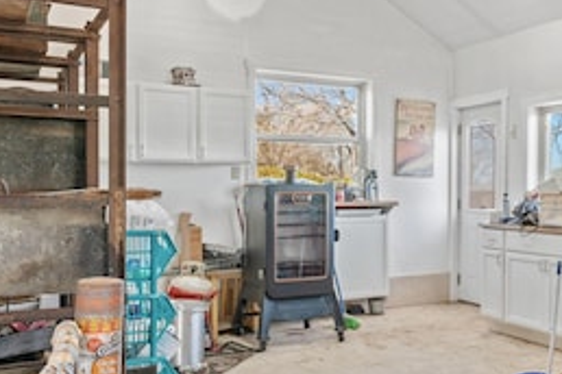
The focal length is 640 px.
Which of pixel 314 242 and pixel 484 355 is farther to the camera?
pixel 314 242

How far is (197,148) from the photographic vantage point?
5.67 m

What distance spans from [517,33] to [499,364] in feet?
10.6

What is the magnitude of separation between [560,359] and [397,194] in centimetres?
255

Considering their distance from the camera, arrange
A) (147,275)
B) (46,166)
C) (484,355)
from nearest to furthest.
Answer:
(46,166)
(147,275)
(484,355)

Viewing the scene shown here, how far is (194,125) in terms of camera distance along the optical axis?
567 cm

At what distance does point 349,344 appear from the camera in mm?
5016

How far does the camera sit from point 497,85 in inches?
239

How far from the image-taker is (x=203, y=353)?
15.6 ft

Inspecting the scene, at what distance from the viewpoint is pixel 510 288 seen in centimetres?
500

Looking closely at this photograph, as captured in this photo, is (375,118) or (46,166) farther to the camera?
(375,118)

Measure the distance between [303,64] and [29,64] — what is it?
11.4 feet

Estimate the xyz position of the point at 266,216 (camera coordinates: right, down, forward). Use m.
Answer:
(-0.07, 0.23, 5.20)

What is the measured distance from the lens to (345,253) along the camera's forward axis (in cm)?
595

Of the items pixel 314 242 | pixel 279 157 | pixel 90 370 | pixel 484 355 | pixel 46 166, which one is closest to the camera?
pixel 90 370

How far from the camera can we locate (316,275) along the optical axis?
17.5 ft

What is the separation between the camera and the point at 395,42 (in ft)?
21.4

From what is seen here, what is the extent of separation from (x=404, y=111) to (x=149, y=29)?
2.56 m

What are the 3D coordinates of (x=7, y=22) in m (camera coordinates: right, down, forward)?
(-0.94, -0.59, 2.53)

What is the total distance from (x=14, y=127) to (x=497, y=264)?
12.7 ft

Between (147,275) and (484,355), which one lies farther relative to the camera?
(484,355)

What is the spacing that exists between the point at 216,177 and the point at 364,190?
1.46 metres

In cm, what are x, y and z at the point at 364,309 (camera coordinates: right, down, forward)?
(85, 120, 618)
